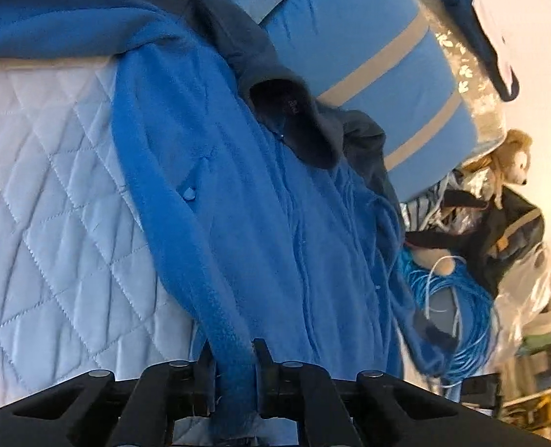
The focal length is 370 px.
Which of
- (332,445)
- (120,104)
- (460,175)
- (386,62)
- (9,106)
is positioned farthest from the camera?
(460,175)

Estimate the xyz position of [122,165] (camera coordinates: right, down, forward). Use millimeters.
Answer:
(-117, -48, 264)

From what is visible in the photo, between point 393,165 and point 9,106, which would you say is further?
point 393,165

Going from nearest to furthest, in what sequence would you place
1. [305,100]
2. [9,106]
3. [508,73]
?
1. [9,106]
2. [305,100]
3. [508,73]

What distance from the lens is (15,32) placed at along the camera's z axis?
0.201m

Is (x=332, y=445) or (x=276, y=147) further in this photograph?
(x=276, y=147)

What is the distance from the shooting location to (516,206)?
50.32 inches

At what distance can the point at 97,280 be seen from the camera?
21.6cm

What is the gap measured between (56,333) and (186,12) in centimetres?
42.6

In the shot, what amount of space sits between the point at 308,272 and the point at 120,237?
0.243m

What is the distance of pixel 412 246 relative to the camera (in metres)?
0.909

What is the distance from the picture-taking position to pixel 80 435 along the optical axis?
5.8cm

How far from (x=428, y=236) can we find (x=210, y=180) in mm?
738

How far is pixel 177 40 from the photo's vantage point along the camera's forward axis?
37.2 centimetres

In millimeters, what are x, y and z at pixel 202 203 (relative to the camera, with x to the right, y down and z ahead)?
(-60, -17, 301)

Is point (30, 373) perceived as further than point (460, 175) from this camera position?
No

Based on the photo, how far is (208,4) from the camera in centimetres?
42.9

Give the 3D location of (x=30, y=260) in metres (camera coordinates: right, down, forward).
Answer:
(-0.146, 0.018, 0.182)

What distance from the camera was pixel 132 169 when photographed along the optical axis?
0.833ft

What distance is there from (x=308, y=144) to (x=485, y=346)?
2.304 feet

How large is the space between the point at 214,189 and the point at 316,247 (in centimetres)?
18.8

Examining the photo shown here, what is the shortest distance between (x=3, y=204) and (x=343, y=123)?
1.718ft

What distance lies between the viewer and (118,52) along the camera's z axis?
31.2 cm
